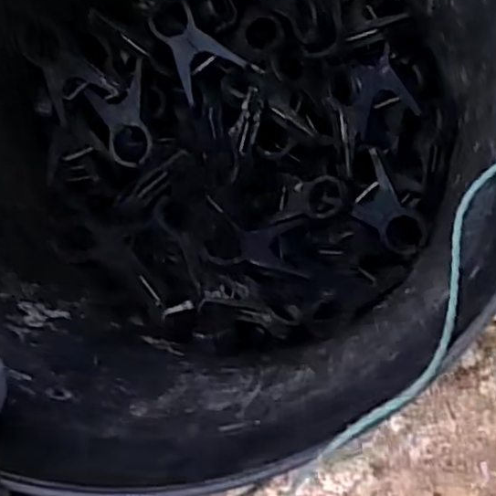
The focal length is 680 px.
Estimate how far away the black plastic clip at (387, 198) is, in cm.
42.2
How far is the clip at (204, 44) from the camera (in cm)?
42.2
